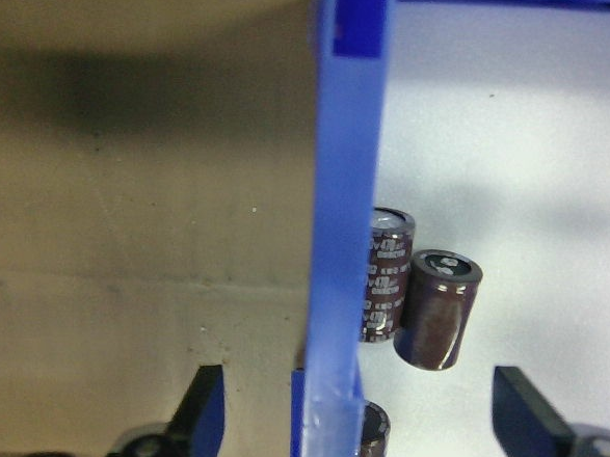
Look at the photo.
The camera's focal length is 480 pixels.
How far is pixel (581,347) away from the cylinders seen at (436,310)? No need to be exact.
11 centimeters
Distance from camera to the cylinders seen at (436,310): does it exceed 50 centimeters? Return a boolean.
false
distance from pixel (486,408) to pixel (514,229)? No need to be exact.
12 centimeters
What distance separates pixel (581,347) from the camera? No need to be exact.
26 centimeters
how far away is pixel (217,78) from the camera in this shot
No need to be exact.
21 centimeters
